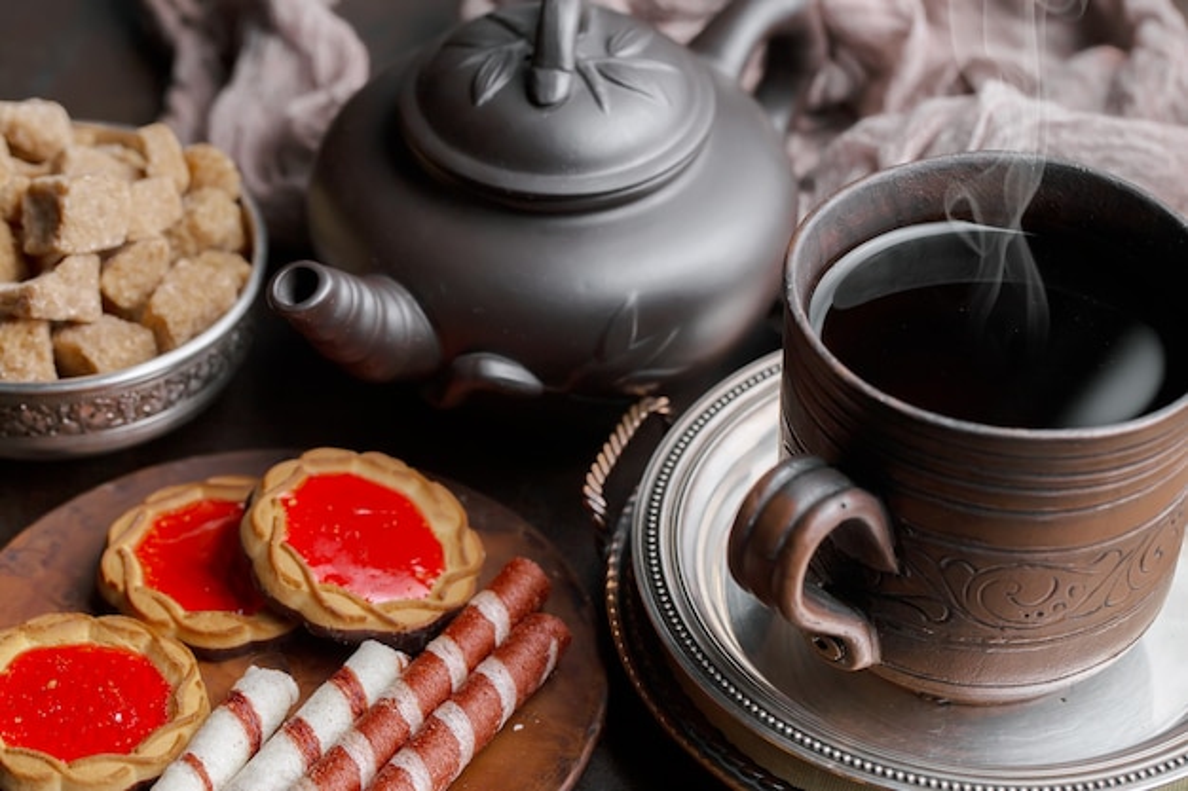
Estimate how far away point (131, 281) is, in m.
0.72
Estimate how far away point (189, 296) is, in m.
0.72
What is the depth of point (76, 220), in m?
0.71
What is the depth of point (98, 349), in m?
0.71
